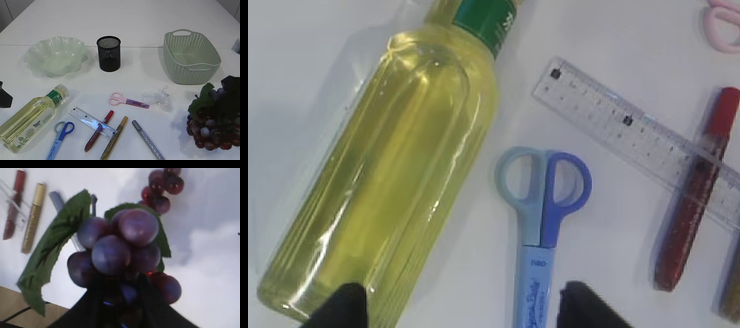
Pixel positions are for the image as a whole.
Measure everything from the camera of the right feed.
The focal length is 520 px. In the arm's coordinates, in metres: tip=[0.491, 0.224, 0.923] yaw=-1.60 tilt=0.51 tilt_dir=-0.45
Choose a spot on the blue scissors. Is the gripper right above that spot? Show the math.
Blue scissors: pixel (539, 231)
Where the gripper would land: (404, 277)
Gap right in the picture: about 0.079 m
Gap up in the picture: about 0.019 m
Picture right, in the arm's axes = (cos(yaw), sin(yaw)) = (cos(-1.60), sin(-1.60)) = (-0.029, -1.000)
Picture up, in the arm's axes = (-sin(yaw), cos(yaw)) = (1.000, -0.029)
Move = gap right * picture right + gap up * picture up = 0.079 * (-0.029, -1.000) + 0.019 * (1.000, -0.029) = (0.017, -0.080) m
Goal = tip + move = (0.491, 0.224) + (0.017, -0.080) = (0.508, 0.144) m
Length of the move = sqrt(0.017^2 + (-0.080)^2) = 0.082 m
Lined up (within 0.02 m)? 0.082 >= 0.02, so no
